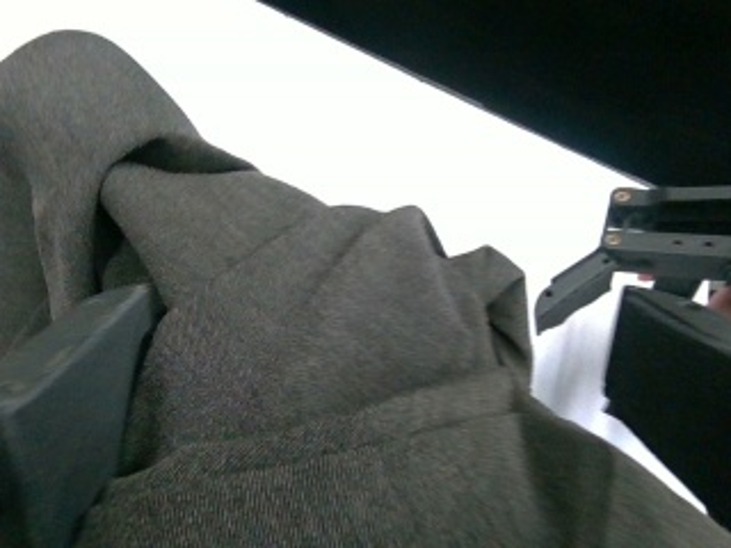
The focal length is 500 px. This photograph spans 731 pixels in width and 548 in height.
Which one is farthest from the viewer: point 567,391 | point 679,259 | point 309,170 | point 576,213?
point 576,213

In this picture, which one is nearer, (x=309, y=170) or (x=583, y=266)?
(x=583, y=266)

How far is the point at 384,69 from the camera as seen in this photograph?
40.6cm

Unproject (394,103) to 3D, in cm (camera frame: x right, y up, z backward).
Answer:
(2.2, 13.2, -38.6)

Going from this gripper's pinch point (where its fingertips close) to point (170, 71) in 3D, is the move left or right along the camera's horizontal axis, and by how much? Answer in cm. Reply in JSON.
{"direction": "left", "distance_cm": 14.3}

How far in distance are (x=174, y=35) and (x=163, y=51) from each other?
0.075 feet

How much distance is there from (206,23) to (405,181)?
0.207 meters

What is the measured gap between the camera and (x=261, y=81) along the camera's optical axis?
1.189ft

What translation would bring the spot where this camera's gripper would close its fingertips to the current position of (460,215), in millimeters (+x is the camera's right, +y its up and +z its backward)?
(60, 46, -226)

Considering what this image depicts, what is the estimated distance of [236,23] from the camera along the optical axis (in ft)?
1.283

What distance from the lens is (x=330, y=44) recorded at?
1.334 ft

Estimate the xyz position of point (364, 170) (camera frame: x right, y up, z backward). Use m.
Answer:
(-0.001, 0.071, -0.339)

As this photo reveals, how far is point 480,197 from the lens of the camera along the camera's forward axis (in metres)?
0.354

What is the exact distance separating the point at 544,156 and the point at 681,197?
0.187m

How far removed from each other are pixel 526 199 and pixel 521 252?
0.167ft

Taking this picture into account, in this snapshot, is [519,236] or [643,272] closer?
[643,272]

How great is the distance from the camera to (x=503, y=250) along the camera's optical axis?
0.332 meters

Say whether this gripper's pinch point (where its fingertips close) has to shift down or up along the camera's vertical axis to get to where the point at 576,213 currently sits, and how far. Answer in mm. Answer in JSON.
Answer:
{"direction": "up", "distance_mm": 51}

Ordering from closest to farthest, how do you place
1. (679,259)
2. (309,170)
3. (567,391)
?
1. (679,259)
2. (567,391)
3. (309,170)

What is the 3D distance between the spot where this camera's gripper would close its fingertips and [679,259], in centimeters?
15.5

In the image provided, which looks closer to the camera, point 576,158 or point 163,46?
point 163,46

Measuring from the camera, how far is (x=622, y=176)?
0.406m

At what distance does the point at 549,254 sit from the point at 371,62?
0.210m

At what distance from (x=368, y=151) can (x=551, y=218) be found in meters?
0.139

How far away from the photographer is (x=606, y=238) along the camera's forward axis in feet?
0.730

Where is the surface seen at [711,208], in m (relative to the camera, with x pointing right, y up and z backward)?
(0.144, 0.027, -0.214)

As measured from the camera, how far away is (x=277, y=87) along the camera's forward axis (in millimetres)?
362
